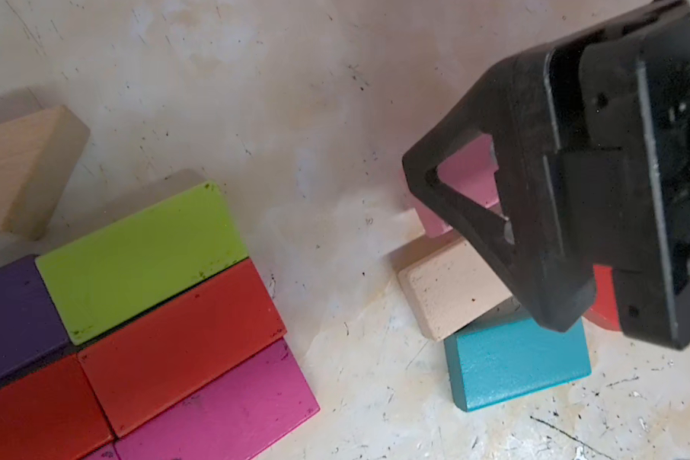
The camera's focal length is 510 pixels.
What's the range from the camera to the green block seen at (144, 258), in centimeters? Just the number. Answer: 17.4
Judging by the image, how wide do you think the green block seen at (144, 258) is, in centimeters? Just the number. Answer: 2.9
